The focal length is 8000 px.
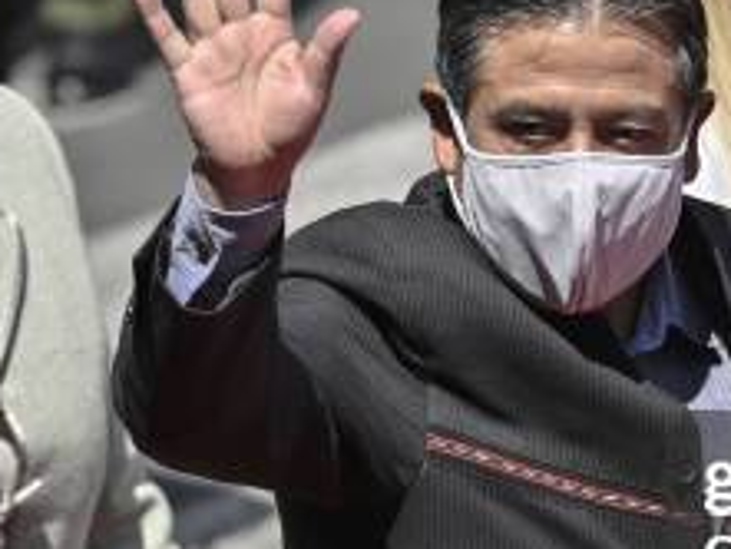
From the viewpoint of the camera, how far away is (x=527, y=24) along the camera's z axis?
22.6 feet

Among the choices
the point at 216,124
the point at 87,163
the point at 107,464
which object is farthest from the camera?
the point at 87,163

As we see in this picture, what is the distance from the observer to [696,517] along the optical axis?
6.97 metres

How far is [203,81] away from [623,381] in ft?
2.34

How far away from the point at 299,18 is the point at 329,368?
10.1m

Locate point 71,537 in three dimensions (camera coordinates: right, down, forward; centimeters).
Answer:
(-31, 27, 833)

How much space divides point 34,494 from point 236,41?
189cm

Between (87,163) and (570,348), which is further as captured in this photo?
(87,163)

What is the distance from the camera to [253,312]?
20.6 feet

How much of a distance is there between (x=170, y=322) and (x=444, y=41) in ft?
2.82

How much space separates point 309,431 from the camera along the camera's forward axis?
6.59 m

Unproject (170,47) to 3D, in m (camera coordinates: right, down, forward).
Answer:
(-0.16, -0.18, 6.43)

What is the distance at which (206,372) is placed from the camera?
6.30m

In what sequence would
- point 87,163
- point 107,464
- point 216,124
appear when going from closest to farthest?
point 216,124 → point 107,464 → point 87,163

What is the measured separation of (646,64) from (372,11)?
9.85 metres

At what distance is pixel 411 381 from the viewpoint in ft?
22.5

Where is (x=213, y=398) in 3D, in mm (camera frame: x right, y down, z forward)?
(-120, 98, 6334)

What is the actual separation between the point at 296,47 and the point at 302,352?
0.41m

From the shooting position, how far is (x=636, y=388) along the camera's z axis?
22.7 feet

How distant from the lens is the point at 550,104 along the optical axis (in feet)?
22.5

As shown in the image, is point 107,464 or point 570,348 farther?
point 107,464

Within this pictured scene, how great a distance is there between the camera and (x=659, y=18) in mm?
6947
